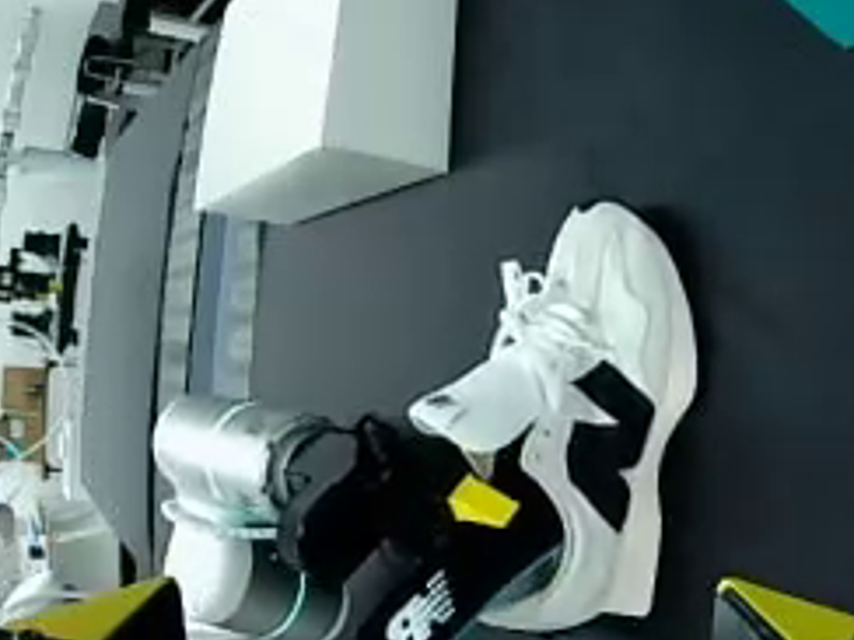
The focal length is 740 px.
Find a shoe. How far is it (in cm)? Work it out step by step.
Position in the image: (589, 372)
Edge pixels: (435, 391), (665, 437)
Span in the image = √((665 - 435)² + (437 - 391)²) = 235 px
Actual span ≈ 15.0 cm
Distance = focal length · actual span / span in the image = 740 · 15.0 / 235 = 47.2 cm
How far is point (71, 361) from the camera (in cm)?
388.9
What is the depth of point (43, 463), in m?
3.983
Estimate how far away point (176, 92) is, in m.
1.726
